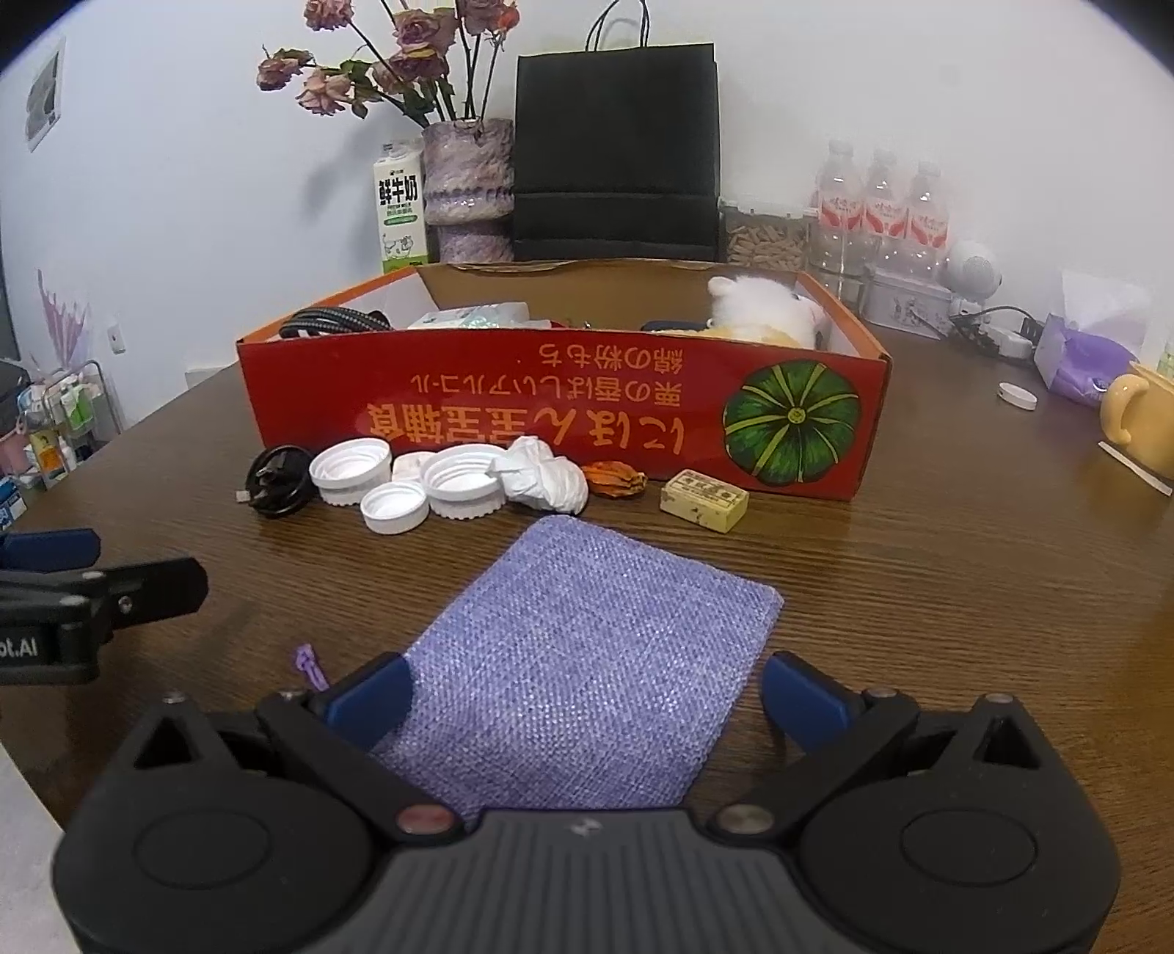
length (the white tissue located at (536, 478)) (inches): 1.5
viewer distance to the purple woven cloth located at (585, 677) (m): 0.156
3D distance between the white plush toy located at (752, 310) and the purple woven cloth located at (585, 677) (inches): 7.7
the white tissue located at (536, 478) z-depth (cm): 21.2
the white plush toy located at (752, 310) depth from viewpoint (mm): 248
